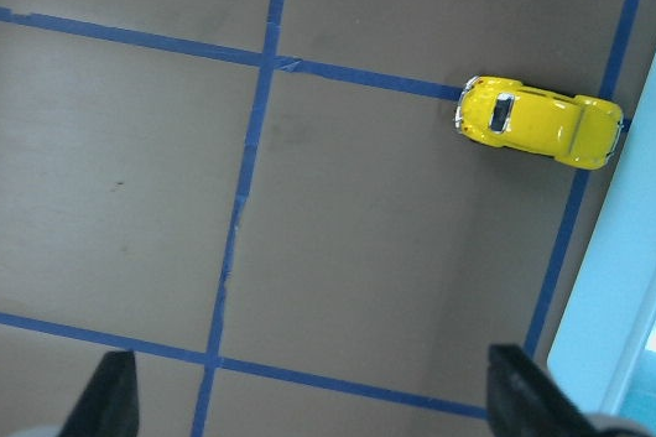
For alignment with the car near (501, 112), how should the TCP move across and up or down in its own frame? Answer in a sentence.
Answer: The alignment correction needed for the car near (501, 112) in the gripper frame is 14.2 centimeters right and 6.0 centimeters up.
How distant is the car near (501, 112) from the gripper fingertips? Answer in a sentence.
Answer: The car near (501, 112) sits 27.5 centimeters from the gripper's fingertips.
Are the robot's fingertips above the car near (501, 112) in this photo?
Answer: No.
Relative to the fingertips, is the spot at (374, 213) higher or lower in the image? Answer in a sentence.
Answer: In the image, the spot at (374, 213) appears higher than the fingertips.
